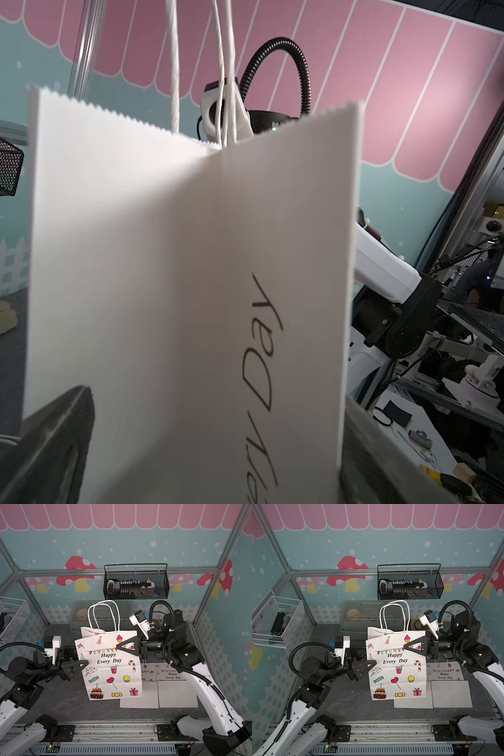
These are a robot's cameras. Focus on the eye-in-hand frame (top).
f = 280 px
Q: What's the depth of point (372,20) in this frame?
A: About 67.1 cm.
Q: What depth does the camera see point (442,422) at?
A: About 123.6 cm.
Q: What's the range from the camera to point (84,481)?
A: About 8.3 cm.
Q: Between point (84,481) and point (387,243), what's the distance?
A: About 78.2 cm.
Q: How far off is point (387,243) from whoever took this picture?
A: About 76.4 cm.
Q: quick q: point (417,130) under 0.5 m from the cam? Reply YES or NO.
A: NO.
